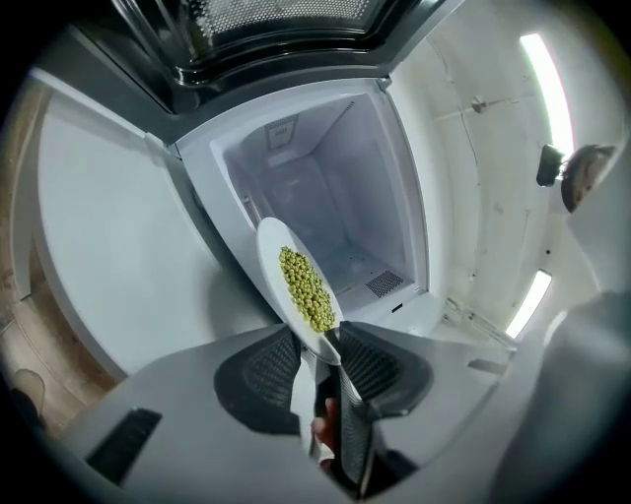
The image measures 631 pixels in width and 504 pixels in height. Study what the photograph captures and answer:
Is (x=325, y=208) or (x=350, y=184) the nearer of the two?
(x=350, y=184)

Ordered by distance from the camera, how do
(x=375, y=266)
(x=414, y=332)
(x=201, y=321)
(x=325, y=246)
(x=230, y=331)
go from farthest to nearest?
(x=325, y=246) → (x=375, y=266) → (x=414, y=332) → (x=230, y=331) → (x=201, y=321)

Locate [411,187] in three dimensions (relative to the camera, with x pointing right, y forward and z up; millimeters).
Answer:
(121, 164, 83)

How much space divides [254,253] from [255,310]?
0.072 meters

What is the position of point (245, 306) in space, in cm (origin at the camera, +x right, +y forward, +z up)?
(-7.8, 14.7, -6.0)

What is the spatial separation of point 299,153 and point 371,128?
222 millimetres

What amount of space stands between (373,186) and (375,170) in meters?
0.033

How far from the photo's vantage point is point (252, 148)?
0.677 ft

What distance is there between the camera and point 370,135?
6.10 inches

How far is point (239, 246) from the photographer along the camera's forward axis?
0.140 meters

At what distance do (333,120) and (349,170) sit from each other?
4.23 inches

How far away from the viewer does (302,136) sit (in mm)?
245

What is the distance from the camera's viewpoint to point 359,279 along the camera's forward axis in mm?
292

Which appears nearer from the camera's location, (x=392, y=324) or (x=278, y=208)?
(x=392, y=324)

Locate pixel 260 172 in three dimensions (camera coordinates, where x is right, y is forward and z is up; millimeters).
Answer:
(-135, 322, 191)

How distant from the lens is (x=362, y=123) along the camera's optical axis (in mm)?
152

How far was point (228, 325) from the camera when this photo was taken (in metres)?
0.107

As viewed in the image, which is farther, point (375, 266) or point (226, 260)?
point (375, 266)

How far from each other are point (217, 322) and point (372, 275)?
0.266 meters

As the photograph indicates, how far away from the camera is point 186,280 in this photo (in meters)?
0.086

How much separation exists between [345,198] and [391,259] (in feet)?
0.625

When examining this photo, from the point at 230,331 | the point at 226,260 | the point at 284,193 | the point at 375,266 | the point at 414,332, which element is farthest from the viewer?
the point at 284,193

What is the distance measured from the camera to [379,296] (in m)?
0.234
